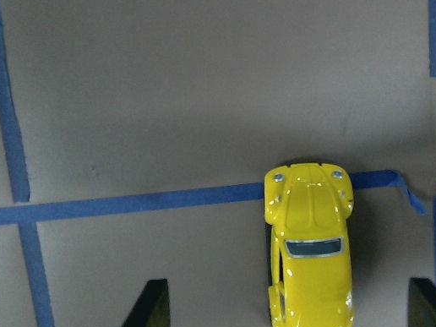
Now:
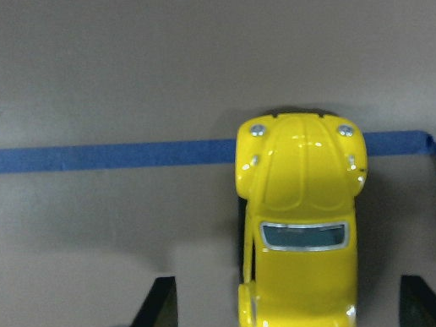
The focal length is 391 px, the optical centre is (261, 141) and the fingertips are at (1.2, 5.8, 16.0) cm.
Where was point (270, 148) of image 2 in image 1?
[288, 188]
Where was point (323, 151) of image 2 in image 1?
[323, 189]
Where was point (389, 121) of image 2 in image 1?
[368, 164]
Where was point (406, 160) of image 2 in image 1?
[381, 191]
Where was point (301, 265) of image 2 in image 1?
[313, 267]
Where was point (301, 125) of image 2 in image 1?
[307, 172]
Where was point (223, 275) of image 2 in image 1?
[256, 280]
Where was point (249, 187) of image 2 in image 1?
[274, 216]
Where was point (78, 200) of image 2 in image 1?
[151, 232]
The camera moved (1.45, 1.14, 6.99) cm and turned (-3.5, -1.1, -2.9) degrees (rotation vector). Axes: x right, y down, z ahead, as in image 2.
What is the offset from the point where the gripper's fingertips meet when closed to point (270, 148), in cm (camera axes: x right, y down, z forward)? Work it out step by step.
In image 1: (288, 188)
Lens distortion: small
With the camera's turn undone = (288, 188) rotated by (3.5, 1.1, 2.9) degrees = (294, 165)
Shift in x = 294 − 270 = 24 px
Pixels from centre = 294 − 261 = 33 px
Depth = (focal length × move right − pixels from centre × move ahead) / shift = (391 × 1.45 − 33 × 6.99) / 24 = (566.95 − 230.67) / 24 = 336.28 / 24 = 14.0 cm
Right of the camera = (x − centre x) × depth / focal length = (270 − 261) × 14.0 / 391 = 0.3 cm
Down from the camera = (y − centre y) × depth / focal length = (148 − 141) × 14.0 / 391 = 0.3 cm
Offset = (right, down, depth) − fingertips = (0.3, 0.3, 14.0) − (1.2, 5.8, 16.0) = (-0.9, -5.5, -2.0) cm
Would the fingertips close on that exact spot? no
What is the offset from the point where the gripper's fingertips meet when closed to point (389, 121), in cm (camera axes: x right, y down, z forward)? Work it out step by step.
In image 1: (368, 164)
Lens distortion: small
With the camera's turn undone = (368, 164) rotated by (3.5, 1.1, 2.9) degrees = (375, 146)
Shift in y = 146 − 121 = 25 px
Pixels from centre = 146 − 141 = 5 px
Depth = (focal length × move down − pixels from centre × move ahead) / shift = (391 × 1.14 − 5 × 6.99) / 25 = (445.74 − 34.95) / 25 = 410.79 / 25 = 16.4 cm
Right of the camera = (x − centre x) × depth / focal length = (389 − 261) × 16.4 / 391 = 5.4 cm
Down from the camera = (y − centre y) × depth / focal length = (121 − 141) × 16.4 / 391 = -0.8 cm
Offset = (right, down, depth) − fingertips = (5.4, -0.8, 16.4) − (1.2, 5.8, 16.0) = (4.2, -6.6, 0.4) cm
Would the fingertips close on that exact spot? no
